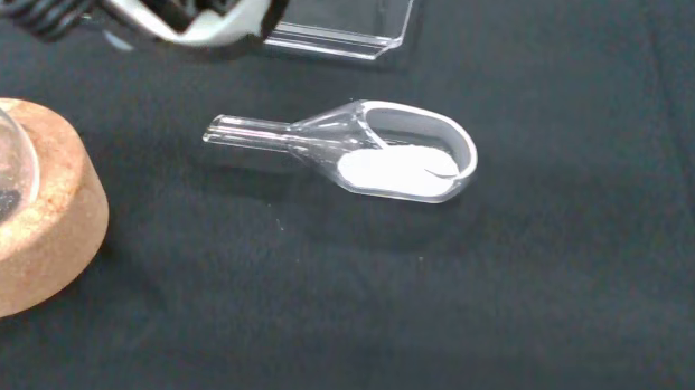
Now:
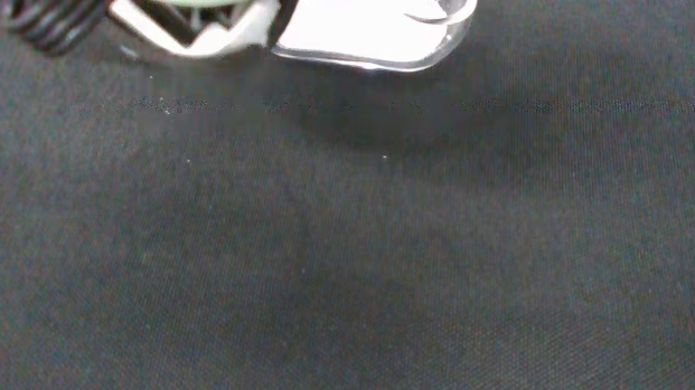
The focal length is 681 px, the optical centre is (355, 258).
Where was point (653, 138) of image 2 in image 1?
[590, 245]
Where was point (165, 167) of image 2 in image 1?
[284, 265]
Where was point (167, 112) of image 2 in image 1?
[282, 229]
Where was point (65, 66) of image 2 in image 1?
[213, 199]
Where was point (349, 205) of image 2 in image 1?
[401, 289]
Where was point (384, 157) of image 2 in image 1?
[421, 258]
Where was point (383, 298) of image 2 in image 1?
[425, 348]
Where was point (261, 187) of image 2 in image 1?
[345, 278]
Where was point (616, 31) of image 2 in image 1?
[566, 174]
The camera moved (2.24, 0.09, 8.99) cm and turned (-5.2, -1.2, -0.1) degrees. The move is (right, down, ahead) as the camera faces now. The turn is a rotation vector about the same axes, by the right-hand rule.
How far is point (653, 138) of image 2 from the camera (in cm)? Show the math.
Same point in image 1: (590, 245)
Lens distortion: small
Without the rotation = (590, 245) rotated by (5.2, 1.2, 0.1) degrees = (608, 183)
Shift in x = 608 − 653 = -45 px
Pixels from centre = 608 − 355 = 253 px
Depth = (focal length × move right − pixels from centre × move ahead) / shift = (681 × 2.24 − 253 × 8.99) / (-45) = (1525.44 − 2274.47) / (-45) = -749.03 / (-45) = 16.6 cm
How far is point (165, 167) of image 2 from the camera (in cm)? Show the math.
Same point in image 1: (284, 265)
Lens distortion: small
Without the rotation = (284, 265) rotated by (5.2, 1.2, 0.1) degrees = (298, 203)
Shift in x = 298 − 165 = 133 px
Pixels from centre = 298 − 355 = -57 px
Depth = (focal length × move right − pixels from centre × move ahead) / shift = (681 × 2.24 − (-57) × 8.99) / 133 = (1525.44 − (-512.43)) / 133 = 2037.87 / 133 = 15.3 cm
